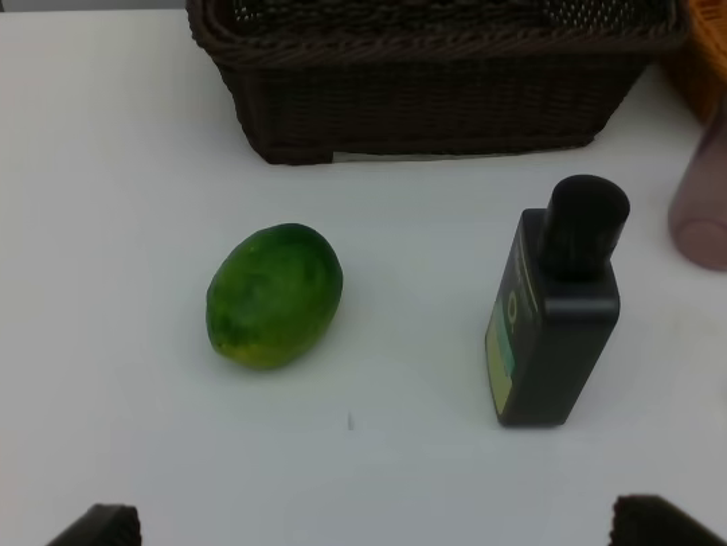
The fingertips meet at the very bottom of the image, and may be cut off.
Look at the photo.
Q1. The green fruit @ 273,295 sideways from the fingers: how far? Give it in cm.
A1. Probably 4.0 cm left.

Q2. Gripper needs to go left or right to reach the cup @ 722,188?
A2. Right, as far as I can tell.

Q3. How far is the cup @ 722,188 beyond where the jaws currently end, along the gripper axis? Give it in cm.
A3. Around 34.9 cm forward.

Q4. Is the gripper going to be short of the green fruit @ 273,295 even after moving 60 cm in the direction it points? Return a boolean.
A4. false

